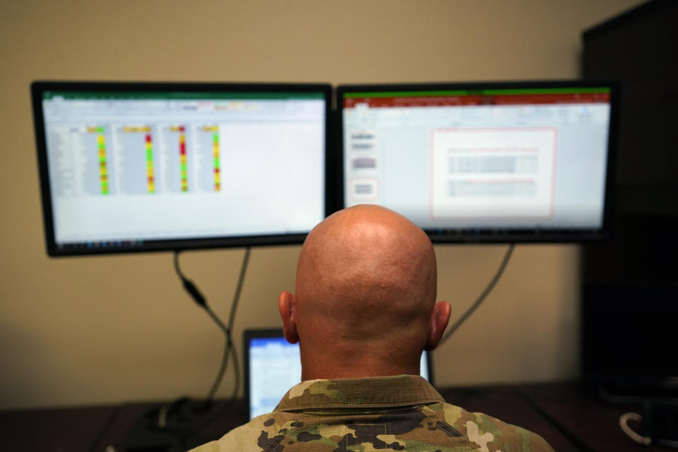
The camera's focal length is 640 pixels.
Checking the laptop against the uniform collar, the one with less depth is the uniform collar.
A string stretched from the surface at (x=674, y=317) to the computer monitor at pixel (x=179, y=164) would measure nine hundred sixty-one millimetres.
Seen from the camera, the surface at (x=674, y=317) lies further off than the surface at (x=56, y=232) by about one hundred sixty-six millimetres.
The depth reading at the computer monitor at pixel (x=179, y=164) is one thousand eighty-nine millimetres.
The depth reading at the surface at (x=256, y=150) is one thousand one hundred thirteen millimetres.
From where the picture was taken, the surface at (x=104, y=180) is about one thousand sixty-eight millimetres away.
